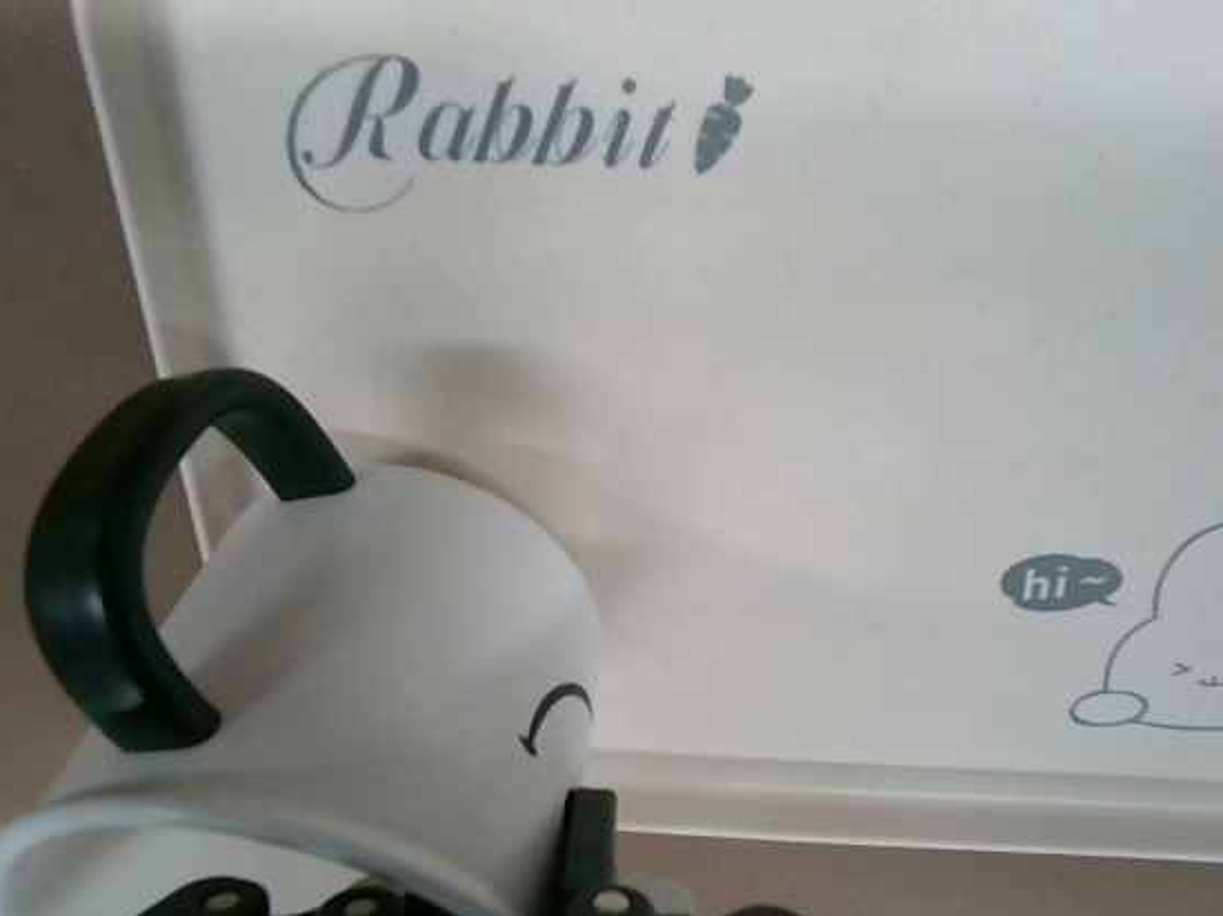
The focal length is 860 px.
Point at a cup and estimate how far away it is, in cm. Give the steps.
Pixel: (356, 701)
Endpoints: (51, 666), (581, 760)
Size in the image = √((581 − 51)² + (760 − 666)²) = 538 px
Physical size ≈ 8.8 cm
Depth = focal length × physical size ÷ size in the image = 860 × 8.8 ÷ 538 = 14.1 cm
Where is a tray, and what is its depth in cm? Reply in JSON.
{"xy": [879, 327], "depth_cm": 17.5}
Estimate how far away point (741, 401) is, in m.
0.184
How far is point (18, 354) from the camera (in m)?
0.188
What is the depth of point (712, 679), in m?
0.223
